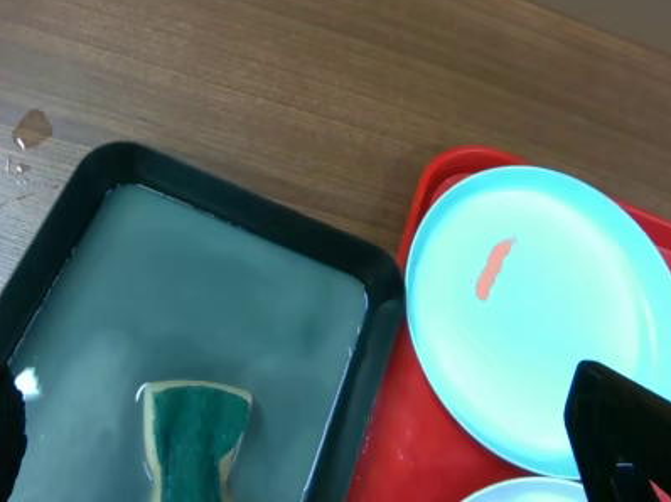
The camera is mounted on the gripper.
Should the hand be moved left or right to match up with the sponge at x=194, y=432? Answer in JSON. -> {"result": "left"}
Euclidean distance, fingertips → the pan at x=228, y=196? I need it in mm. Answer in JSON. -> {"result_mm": 223}
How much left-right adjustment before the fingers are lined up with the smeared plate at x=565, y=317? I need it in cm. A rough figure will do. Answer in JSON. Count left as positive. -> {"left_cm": -17}
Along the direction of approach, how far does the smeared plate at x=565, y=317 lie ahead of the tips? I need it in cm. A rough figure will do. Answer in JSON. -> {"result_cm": 21}
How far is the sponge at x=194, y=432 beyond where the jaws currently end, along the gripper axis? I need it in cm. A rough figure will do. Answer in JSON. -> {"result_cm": 12}
